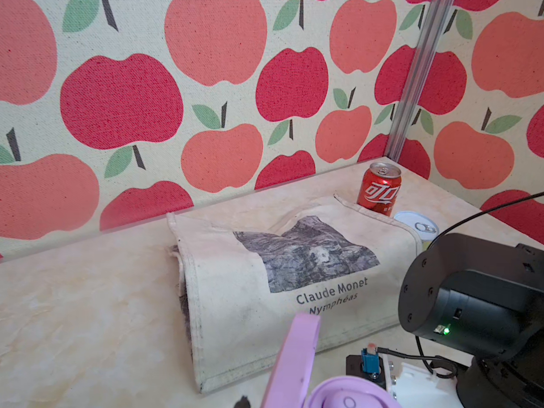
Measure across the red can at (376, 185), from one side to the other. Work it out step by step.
Real size ≈ 6.2 cm
Edge pixels: (362, 180), (397, 192)
Size in pixels = √((397 - 362)² + (192 - 180)²) = 37 px
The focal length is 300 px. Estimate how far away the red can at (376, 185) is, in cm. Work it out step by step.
Depth = focal length × real size / size in pixels = 300 × 6.2 / 37 = 50.3 cm
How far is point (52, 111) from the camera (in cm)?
44.7
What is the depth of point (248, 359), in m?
0.358
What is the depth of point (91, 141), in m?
0.493
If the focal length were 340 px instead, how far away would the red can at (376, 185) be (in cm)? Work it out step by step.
Depth = focal length × real size / size in pixels = 340 × 6.2 / 37 = 57.0 cm
